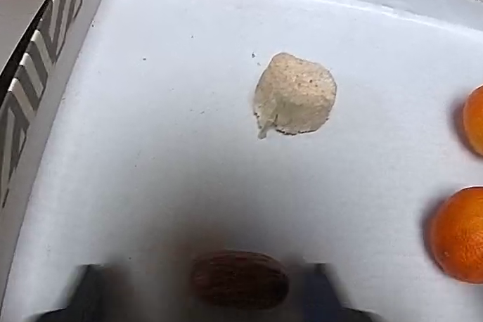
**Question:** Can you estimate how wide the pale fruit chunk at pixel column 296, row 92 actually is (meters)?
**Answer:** Around 0.030 meters, I'd say.

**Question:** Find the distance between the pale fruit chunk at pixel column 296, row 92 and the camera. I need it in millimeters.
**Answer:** I'd say 144 millimeters.

